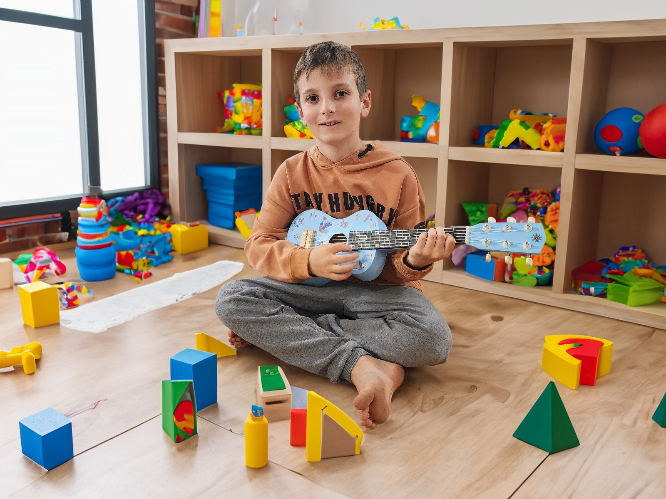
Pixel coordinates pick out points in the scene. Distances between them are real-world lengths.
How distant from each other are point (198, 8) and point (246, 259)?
118cm

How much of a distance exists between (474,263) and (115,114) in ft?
5.07

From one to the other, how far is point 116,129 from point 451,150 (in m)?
1.39

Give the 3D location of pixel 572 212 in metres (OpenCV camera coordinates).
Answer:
(0.68, -0.11, 1.71)

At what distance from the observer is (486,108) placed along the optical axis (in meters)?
2.05

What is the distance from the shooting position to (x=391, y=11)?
7.22 ft

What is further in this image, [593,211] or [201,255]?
[201,255]

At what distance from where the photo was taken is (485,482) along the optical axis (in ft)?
2.97

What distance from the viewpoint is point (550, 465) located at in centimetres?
95

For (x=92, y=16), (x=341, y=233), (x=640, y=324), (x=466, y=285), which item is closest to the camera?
(x=341, y=233)

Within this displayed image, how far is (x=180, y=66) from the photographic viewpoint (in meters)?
2.45

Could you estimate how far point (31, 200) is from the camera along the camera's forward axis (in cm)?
220

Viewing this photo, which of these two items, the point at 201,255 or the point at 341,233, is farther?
the point at 201,255

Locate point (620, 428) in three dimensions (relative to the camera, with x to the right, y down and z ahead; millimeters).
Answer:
(508, 317, 1071)

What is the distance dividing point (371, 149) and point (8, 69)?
4.68 ft

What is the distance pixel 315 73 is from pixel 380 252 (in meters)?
0.40

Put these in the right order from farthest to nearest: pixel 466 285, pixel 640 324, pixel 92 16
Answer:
pixel 92 16 → pixel 466 285 → pixel 640 324

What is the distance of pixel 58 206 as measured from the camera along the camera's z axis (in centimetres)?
223

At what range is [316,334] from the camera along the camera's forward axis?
1.25m

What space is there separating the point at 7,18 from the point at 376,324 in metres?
1.66

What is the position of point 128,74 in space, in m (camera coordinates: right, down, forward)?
(-0.83, -0.71, 2.47)

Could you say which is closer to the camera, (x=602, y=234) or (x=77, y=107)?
(x=602, y=234)

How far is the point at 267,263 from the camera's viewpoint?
1.35 metres
